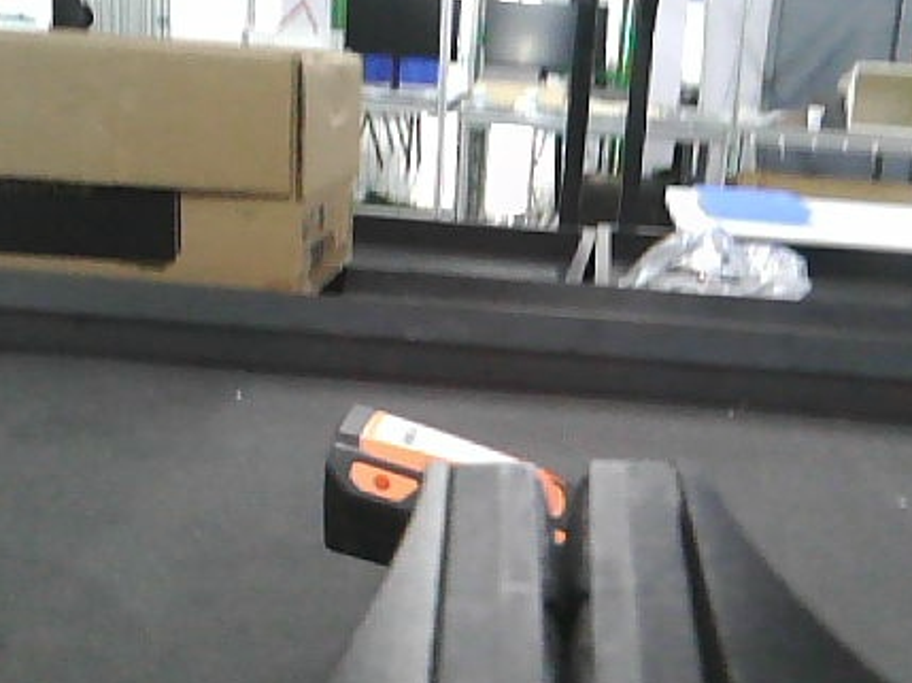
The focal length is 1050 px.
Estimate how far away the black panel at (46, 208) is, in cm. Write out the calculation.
True span ≈ 7.1 cm
Opposite edges: (44, 254), (48, 182)
Span in the image = sqrt((48 - 44)^2 + (254 - 182)^2) = 72 px
Distance = focal length * true span / span in the image = 1050 * 7.1 / 72 = 103.5 cm
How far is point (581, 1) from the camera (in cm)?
169.6
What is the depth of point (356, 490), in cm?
37.1
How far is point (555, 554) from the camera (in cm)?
9.8
